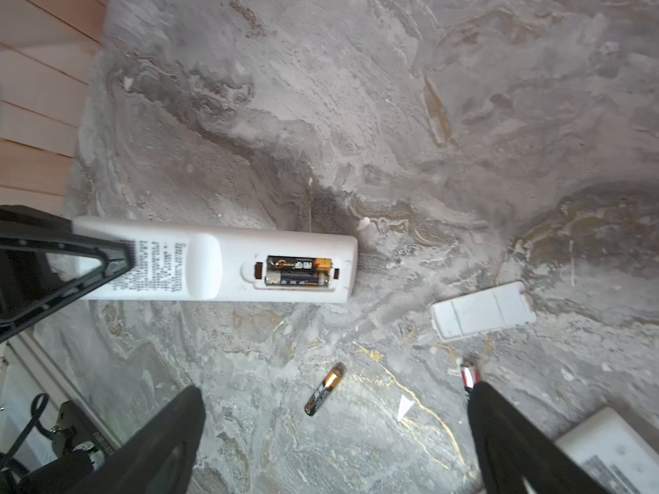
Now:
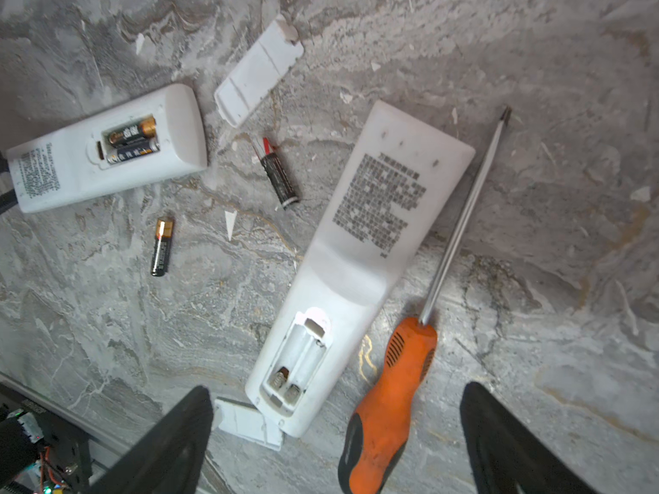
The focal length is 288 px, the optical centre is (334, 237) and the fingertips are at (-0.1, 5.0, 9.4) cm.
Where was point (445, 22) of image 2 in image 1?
out of view
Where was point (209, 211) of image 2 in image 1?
[384, 385]
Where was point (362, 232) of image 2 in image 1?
out of view
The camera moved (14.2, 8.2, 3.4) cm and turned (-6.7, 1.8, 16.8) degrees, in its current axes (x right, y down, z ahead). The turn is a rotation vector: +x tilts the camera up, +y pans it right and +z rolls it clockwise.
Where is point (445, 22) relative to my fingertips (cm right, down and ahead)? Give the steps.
Same point in image 1: out of view, so can't triangulate
Depth by eye ≈ 12.7 cm
Right of the camera ≈ 5.0 cm
Down from the camera ≈ -9.0 cm
Offset = (right, down, depth) - fingertips = (5.0, -9.0, 12.7) - (-0.1, 5.0, 9.4) = (5.1, -14.0, 3.3) cm
Would the fingertips close on that exact spot? no
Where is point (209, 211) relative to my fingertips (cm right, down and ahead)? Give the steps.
Same point in image 1: (384, 385)
Lens distortion: small
Corrected for the turn = (384, 385) rotated by (6.7, -1.8, -16.8) degrees = (406, 326)
Disparity in x = 406 - 209 = 197 px
Pixels from centre = 406 - 334 = 72 px
Depth = (focal length * move right - pixels from centre * move ahead) / disparity = (288 * 14.2 - 72 * 3.4) / 197 = (4089.6 - 244.8) / 197 = 3844.8 / 197 = 19.5 cm
Right of the camera = (x - centre x) * depth / focal length = (209 - 334) * 19.5 / 288 = -8.5 cm
Down from the camera = (y - centre y) * depth / focal length = (211 - 237) * 19.5 / 288 = -1.8 cm
Offset = (right, down, depth) - fingertips = (-8.5, -1.8, 19.5) - (-0.1, 5.0, 9.4) = (-8.4, -6.8, 10.1) cm
Would the fingertips close on that exact spot? no
